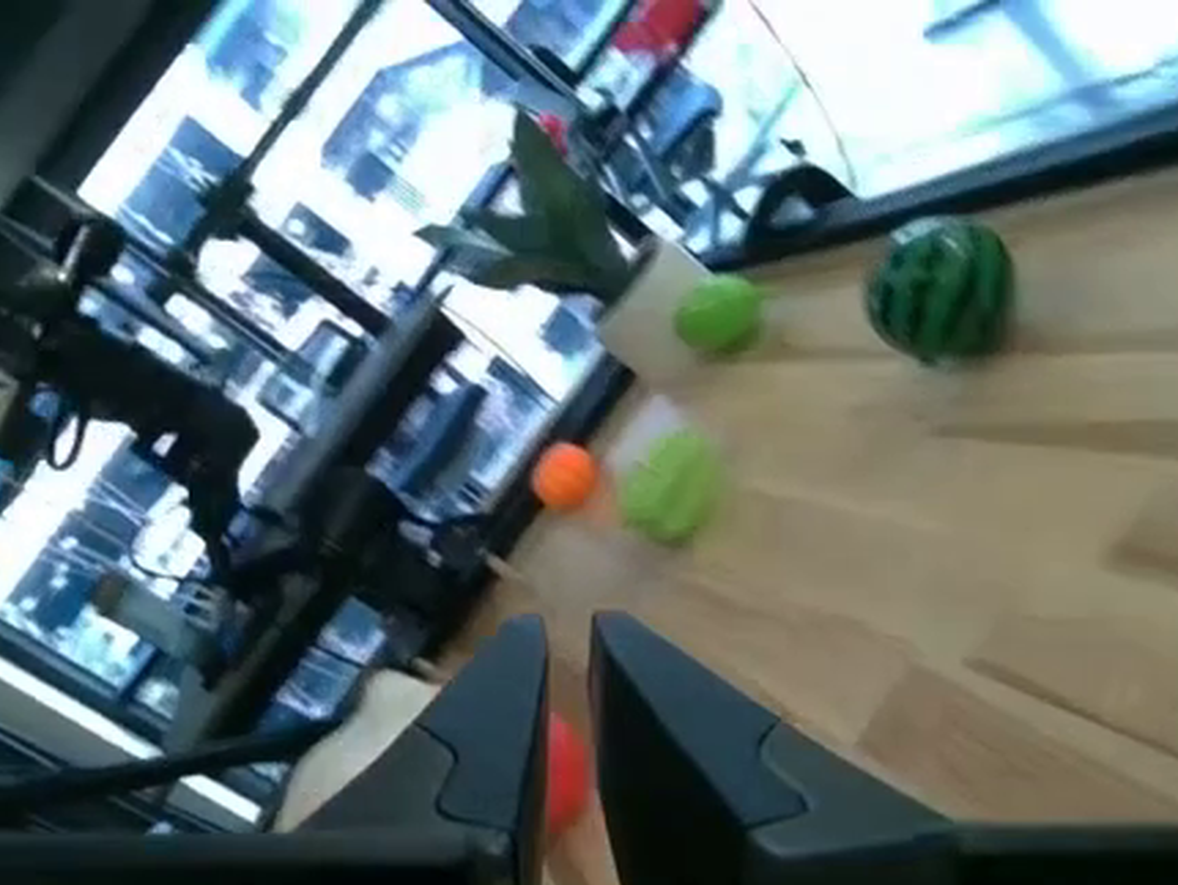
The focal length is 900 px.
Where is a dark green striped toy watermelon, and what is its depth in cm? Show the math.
Position in the image: (941, 297)
Endpoints: (939, 220), (939, 363)
Size in pixels = 363 - 220 = 143 px
True size ~ 6.4 cm
Depth = focal length * true size / size in pixels = 900 * 6.4 / 143 = 40.3 cm
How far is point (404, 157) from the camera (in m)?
3.538
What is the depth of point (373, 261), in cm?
358.1
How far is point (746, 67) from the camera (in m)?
3.186
